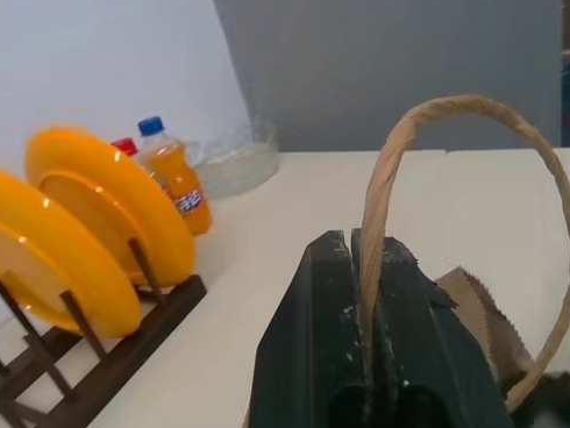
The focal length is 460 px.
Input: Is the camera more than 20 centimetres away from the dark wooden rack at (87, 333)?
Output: yes
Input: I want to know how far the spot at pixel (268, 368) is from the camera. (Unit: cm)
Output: about 6 centimetres
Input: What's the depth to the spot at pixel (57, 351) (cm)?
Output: about 44 centimetres
